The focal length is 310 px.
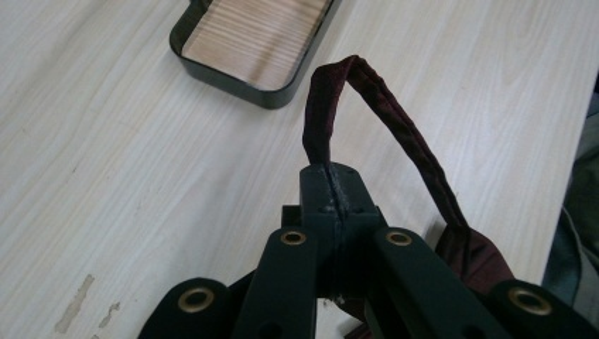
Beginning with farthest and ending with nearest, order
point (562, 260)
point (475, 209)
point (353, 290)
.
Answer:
point (562, 260)
point (475, 209)
point (353, 290)

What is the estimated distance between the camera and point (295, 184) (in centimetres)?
23.0

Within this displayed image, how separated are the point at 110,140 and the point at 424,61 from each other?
0.858ft

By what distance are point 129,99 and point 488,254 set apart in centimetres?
29.2

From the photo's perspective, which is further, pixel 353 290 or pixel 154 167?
pixel 154 167

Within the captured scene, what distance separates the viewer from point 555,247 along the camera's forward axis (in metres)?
0.279

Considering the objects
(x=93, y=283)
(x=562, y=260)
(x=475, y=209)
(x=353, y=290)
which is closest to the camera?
(x=353, y=290)

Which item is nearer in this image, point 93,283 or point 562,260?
point 93,283

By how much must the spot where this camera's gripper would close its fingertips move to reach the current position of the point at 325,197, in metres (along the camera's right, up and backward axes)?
(-0.002, -0.001, 0.023)

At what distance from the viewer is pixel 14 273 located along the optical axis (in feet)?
0.683

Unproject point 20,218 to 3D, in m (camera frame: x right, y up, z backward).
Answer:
(-0.199, -0.035, -0.217)

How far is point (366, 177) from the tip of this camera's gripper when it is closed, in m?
0.127

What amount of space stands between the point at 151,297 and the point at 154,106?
0.141 m

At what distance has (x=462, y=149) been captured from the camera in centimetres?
24.2

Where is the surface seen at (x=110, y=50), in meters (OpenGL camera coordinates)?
(-0.156, 0.099, -0.251)

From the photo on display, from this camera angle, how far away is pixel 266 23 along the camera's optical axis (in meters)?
0.252

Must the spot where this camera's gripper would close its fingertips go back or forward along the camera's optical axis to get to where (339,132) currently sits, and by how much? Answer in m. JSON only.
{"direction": "forward", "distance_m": 0.128}

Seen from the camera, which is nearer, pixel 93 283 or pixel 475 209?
pixel 93 283

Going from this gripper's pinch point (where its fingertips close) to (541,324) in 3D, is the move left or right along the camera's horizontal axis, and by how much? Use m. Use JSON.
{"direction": "right", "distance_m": 0.031}

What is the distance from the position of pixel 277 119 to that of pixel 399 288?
0.196 m

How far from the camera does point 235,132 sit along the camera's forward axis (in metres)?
0.238

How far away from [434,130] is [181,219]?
8.11 inches

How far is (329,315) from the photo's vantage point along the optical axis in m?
0.210

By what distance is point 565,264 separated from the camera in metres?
0.277

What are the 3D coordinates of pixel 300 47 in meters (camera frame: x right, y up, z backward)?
(0.000, 0.099, -0.249)

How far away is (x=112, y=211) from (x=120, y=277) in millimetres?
47

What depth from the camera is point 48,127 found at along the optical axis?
0.765 feet
